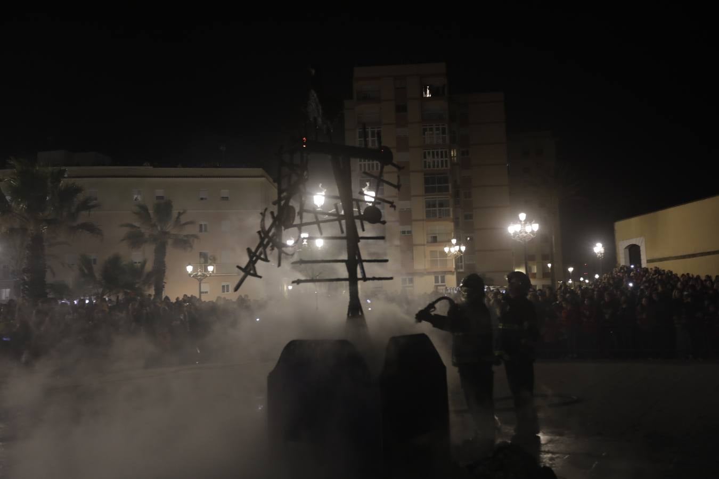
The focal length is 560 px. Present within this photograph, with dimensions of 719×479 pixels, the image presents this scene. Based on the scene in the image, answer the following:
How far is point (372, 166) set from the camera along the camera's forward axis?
39.1 meters

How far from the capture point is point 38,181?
82.5 feet

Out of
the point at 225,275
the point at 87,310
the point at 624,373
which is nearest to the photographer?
the point at 624,373

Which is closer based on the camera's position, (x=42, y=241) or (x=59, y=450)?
(x=59, y=450)

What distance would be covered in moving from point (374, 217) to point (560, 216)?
68.1 metres

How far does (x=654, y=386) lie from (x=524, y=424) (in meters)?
3.64

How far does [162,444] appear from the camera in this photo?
250 inches

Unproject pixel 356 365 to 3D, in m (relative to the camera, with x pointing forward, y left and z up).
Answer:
(4.13, 0.03, -0.94)

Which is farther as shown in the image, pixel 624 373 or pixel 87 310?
pixel 87 310

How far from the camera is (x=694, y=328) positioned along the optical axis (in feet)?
39.0

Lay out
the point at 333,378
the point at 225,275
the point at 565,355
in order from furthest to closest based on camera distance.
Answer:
the point at 225,275, the point at 565,355, the point at 333,378

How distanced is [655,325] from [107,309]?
14.8m

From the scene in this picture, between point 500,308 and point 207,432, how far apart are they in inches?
185

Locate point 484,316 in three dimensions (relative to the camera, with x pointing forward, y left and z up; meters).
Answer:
(6.19, -1.39, -0.86)

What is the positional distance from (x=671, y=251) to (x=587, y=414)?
2195cm

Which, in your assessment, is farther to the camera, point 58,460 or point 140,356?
point 140,356

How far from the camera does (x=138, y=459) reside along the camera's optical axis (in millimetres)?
5820

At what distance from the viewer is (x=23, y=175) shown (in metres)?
24.8

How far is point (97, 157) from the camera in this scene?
51.7 metres

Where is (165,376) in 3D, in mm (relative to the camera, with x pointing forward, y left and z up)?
(11562, 4036, -2851)

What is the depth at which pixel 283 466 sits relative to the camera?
431 centimetres

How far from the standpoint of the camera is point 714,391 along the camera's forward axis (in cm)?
801

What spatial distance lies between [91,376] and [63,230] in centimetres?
1845
